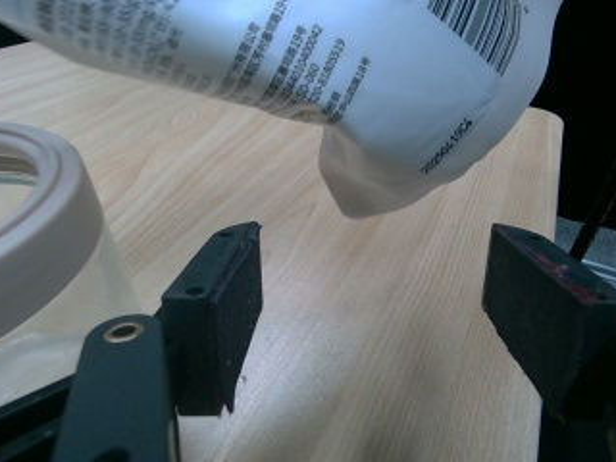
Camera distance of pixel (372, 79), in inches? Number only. 3.8
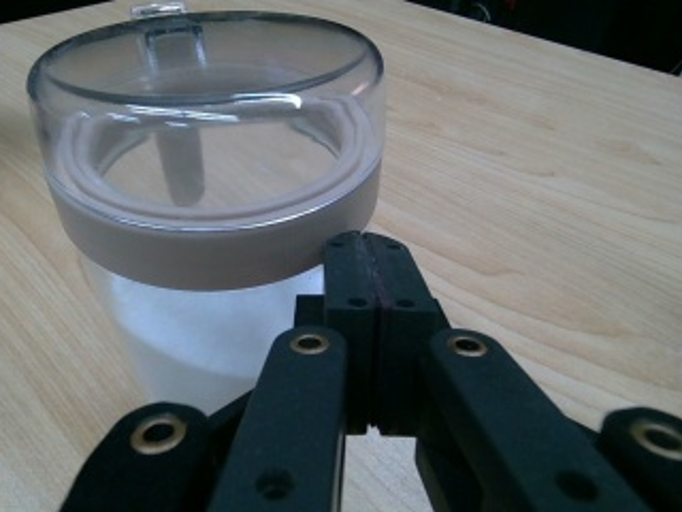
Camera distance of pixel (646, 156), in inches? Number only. 11.9
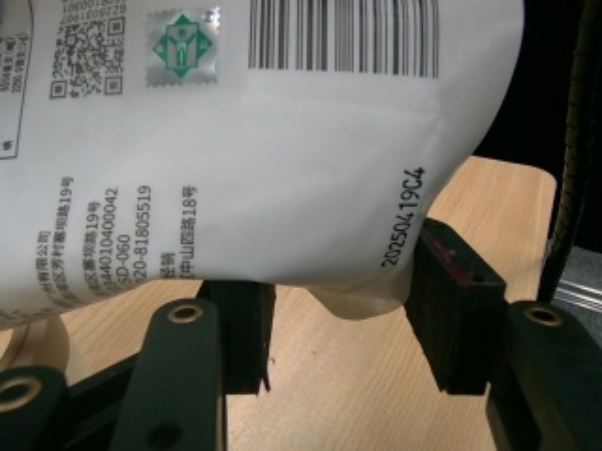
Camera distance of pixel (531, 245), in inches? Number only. 10.9
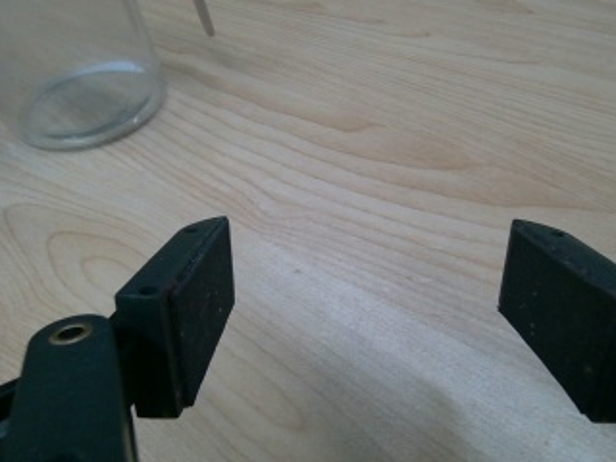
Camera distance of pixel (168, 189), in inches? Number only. 7.2
